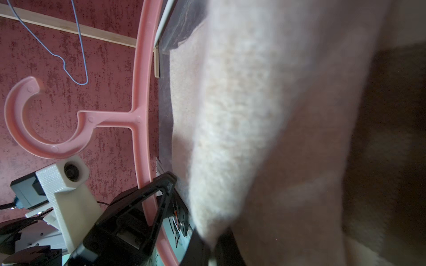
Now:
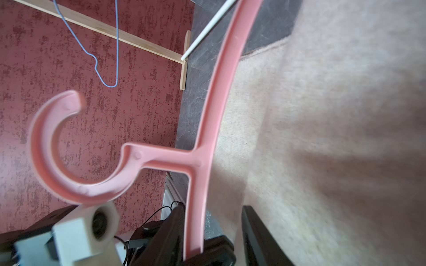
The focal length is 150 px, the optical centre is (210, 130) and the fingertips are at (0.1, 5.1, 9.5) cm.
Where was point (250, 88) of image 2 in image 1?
[192, 64]
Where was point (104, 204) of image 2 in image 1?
[73, 159]
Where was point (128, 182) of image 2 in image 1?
[86, 140]
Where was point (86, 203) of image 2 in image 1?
[58, 158]
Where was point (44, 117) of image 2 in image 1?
[14, 100]
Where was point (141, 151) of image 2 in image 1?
[93, 116]
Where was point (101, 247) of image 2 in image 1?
[75, 185]
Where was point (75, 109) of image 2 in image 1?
[36, 90]
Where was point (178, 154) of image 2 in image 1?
[122, 115]
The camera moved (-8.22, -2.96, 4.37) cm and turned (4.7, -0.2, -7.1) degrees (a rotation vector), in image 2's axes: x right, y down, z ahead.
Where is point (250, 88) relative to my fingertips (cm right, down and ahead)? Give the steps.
Same point in image 1: (192, 64)
Lens distortion: small
Corrected for the turn = (192, 64) rotated by (-4.7, 0.2, 7.1) degrees = (200, 77)
Shift in x = 200 - 250 = -50 px
Pixels from centre = 200 - 210 = -10 px
Depth = (focal length * move right - pixels from centre * move ahead) / shift = (150 * (-8.22) - (-10) * 4.37) / (-50) = (-1233 - (-43.7)) / (-50) = -1189.3 / (-50) = 23.8 cm
Right of the camera ~ 6.4 cm
Down from the camera ~ -6.3 cm
From the fingertips = (right, down, depth) - fingertips = (6.4, -6.3, 23.8) - (0.1, 5.1, 9.5) = (6.3, -11.4, 14.3) cm
Between the fingers? no
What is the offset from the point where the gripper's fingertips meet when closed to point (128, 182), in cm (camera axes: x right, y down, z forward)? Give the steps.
Same point in image 1: (86, 140)
Lens distortion: small
Corrected for the turn = (86, 140) rotated by (-4.7, 0.2, 7.1) degrees = (85, 137)
Shift in y = 137 - 182 = -45 px
Pixels from centre = 137 - 130 = 7 px
Depth = (focal length * move down - pixels from centre * move ahead) / shift = (150 * (-2.96) - 7 * 4.37) / (-45) = (-444 - 30.59) / (-45) = -474.59 / (-45) = 10.5 cm
Right of the camera ~ -5.7 cm
Down from the camera ~ 3.4 cm
From the fingertips = (right, down, depth) - fingertips = (-5.7, 3.4, 10.5) - (0.1, 5.1, 9.5) = (-5.8, -1.7, 1.0) cm
Between the fingers? no
